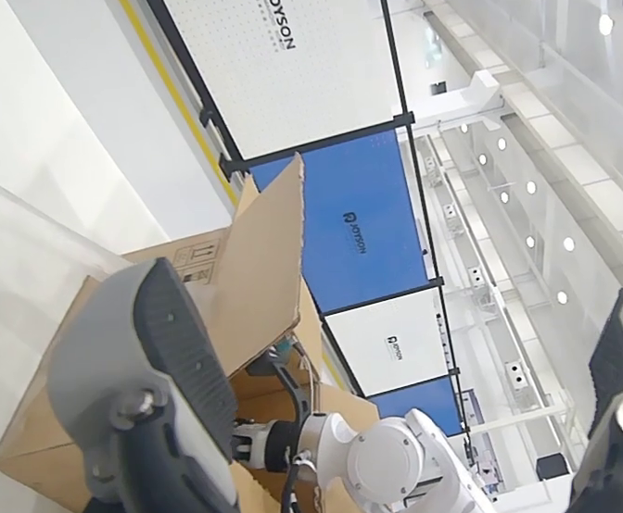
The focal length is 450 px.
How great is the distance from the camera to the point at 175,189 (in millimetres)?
2228

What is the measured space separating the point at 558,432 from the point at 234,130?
657.2cm

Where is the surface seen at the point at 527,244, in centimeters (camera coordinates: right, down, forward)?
(385.3, -21.9, 741.6)

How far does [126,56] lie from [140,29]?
0.916 feet

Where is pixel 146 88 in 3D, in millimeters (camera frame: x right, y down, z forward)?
(-735, -761, 2171)

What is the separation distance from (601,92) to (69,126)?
7082mm

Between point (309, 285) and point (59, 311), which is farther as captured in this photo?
point (309, 285)

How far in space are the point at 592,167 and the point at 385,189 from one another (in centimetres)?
495.4

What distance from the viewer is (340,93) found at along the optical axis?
2570 millimetres

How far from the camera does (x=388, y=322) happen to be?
3956 mm

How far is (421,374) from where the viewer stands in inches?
178.63

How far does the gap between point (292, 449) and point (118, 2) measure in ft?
7.38

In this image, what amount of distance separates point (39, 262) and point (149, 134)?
179.2cm

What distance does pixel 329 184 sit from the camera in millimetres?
2965

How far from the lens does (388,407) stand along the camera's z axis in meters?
4.83

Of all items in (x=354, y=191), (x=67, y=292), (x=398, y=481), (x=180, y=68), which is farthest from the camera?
(x=354, y=191)

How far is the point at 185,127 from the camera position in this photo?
2483mm

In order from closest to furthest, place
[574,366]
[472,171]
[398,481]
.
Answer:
[398,481], [574,366], [472,171]

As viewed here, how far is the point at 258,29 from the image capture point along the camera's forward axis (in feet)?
7.71

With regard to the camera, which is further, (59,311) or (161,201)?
(161,201)

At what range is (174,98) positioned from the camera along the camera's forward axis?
2.42 meters

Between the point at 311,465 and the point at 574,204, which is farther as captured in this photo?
the point at 574,204

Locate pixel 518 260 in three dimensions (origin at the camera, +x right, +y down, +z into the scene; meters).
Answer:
(3.657, 0.066, 7.376)
